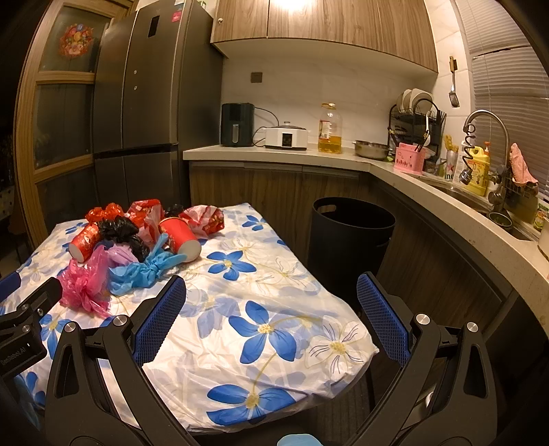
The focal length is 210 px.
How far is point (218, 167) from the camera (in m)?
1.050
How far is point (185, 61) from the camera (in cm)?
79.7
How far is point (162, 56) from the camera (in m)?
0.708
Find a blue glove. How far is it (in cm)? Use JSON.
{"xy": [136, 274], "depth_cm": 28.5}
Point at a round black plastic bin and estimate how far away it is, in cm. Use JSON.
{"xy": [351, 233], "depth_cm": 41.5}
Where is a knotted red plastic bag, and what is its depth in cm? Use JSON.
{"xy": [205, 220], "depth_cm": 45.6}
